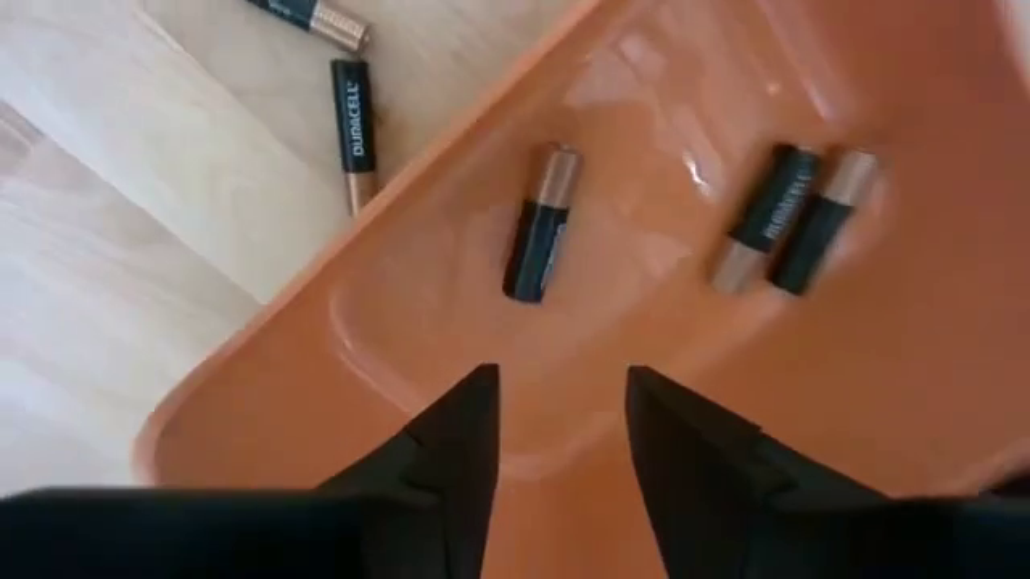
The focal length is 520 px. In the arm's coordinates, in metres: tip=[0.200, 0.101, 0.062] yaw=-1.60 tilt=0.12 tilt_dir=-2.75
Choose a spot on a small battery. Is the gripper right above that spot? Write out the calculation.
Small battery: at (544, 206)
Where the gripper would land: (544, 271)
Gap right in the image ≈ -0.001 m
Gap up in the image ≈ 0.019 m
Image right, in the arm's axes = (cos(yaw), sin(yaw)) = (cos(-1.60), sin(-1.60)) = (-0.029, -1.000)
Image up, in the arm's axes = (-sin(yaw), cos(yaw)) = (1.000, -0.029)
Move = gap right × image right + gap up × image up = -0.001 × (-0.029, -1.000) + 0.019 × (1.000, -0.029) = (0.019, 0.000) m
Goal = tip + move = (0.200, 0.101) + (0.019, 0.000) = (0.219, 0.101) m
Distance to move = √(0.019² + 0.000²) = 0.019 m
Lined up (within 0.02 m)? 0.019 < 0.02, so yes
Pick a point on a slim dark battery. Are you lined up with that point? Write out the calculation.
Slim dark battery: at (351, 86)
Where the gripper would land: (544, 271)
Gap right in the image ≈ -0.053 m
Gap up in the image ≈ 0.052 m
Image right, in the arm's axes = (cos(yaw), sin(yaw)) = (cos(-1.60), sin(-1.60)) = (-0.029, -1.000)
Image up, in the arm's axes = (-sin(yaw), cos(yaw)) = (1.000, -0.029)
Move = gap right × image right + gap up × image up = -0.053 × (-0.029, -1.000) + 0.052 × (1.000, -0.029) = (0.054, 0.051) m
Goal = tip + move = (0.200, 0.101) + (0.054, 0.051) = (0.254, 0.152) m
Distance to move = √(0.054² + 0.051²) = 0.074 m
Lined up (within 0.02 m)? 0.074 ≥ 0.02, so no
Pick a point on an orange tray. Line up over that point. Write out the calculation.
Orange tray: at (874, 369)
Where the gripper would land: (544, 271)
Gap right in the image ≈ 0.092 m
Gap up in the image ≈ -0.019 m
Image right, in the arm's axes = (cos(yaw), sin(yaw)) = (cos(-1.60), sin(-1.60)) = (-0.029, -1.000)
Image up, in the arm's axes = (-sin(yaw), cos(yaw)) = (1.000, -0.029)
Move = gap right × image right + gap up × image up = 0.092 × (-0.029, -1.000) + (-0.019) × (1.000, -0.029) = (-0.022, -0.091) m
Goal = tip + move = (0.200, 0.101) + (-0.022, -0.091) = (0.178, 0.010) m
Distance to move = √((-0.022)² + (-0.091)²) = 0.094 m
Lined up before the move (within 0.02 m)? 0.094 ≥ 0.02, so no
